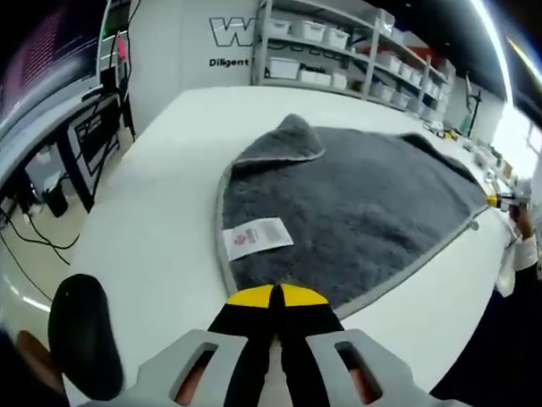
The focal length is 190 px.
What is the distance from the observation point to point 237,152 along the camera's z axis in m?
0.267

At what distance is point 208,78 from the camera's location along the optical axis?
201.1 cm

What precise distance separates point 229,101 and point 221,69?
2097 mm

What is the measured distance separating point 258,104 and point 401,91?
4.040 metres

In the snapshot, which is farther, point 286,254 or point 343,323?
point 286,254

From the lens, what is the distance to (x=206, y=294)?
0.114 metres

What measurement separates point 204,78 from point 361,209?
8.613 ft

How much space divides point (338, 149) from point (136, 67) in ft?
8.638

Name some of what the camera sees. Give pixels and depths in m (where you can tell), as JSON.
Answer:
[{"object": "white table", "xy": [154, 219], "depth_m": 0.159}, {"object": "long ceiling strip", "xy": [496, 38]}, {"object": "shelves", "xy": [341, 52], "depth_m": 1.628}]

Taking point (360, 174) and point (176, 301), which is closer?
point (176, 301)

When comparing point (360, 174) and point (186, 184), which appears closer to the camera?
point (186, 184)

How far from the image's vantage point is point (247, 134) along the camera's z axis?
0.322 m

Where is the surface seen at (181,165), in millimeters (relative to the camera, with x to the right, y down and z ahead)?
(-122, -52, 233)

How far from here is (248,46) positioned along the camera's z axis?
1854 mm

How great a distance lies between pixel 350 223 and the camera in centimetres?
17.2

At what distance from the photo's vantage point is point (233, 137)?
1.015 ft

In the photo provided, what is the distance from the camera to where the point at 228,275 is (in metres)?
0.126

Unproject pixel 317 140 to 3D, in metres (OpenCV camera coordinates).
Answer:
(0.077, -0.102, 0.292)
